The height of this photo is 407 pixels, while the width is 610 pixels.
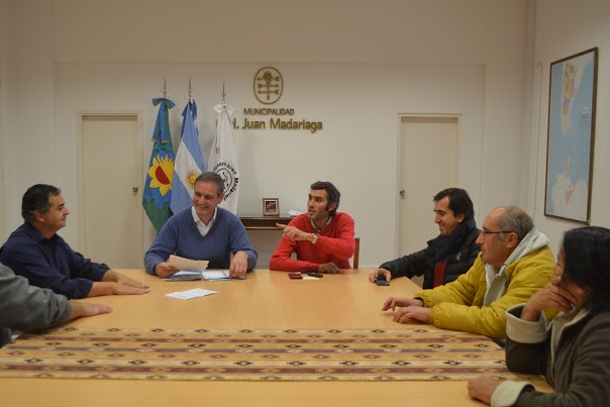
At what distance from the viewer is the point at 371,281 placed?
3448mm

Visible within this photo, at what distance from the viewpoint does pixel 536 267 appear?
228 cm

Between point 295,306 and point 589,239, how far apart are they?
57.5 inches

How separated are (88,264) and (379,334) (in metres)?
1.75

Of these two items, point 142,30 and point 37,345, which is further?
point 142,30

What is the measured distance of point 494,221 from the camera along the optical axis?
2458mm

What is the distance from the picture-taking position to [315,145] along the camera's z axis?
678cm

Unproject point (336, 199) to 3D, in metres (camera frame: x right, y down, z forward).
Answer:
(0.21, -0.03, 4.03)

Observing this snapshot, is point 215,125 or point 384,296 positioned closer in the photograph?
point 384,296

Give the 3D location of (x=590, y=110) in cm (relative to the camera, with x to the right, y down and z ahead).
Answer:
(253, -82, 548)

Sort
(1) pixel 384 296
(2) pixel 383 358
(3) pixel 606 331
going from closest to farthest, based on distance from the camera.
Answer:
(3) pixel 606 331, (2) pixel 383 358, (1) pixel 384 296

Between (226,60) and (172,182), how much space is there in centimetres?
148

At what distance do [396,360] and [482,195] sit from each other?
5151 mm

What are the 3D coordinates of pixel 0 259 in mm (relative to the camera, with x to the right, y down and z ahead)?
(-1433, 261, 2757)

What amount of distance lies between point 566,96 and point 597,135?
2.45ft

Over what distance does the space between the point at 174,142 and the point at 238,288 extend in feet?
12.3

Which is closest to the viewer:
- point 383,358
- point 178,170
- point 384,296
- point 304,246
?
point 383,358

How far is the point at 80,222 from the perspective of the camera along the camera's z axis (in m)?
6.70

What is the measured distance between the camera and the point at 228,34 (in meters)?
6.56

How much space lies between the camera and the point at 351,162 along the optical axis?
6829mm

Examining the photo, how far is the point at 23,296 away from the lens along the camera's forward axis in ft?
7.04

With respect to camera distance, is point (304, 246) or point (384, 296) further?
point (304, 246)

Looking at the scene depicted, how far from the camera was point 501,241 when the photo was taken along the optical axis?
2.44m
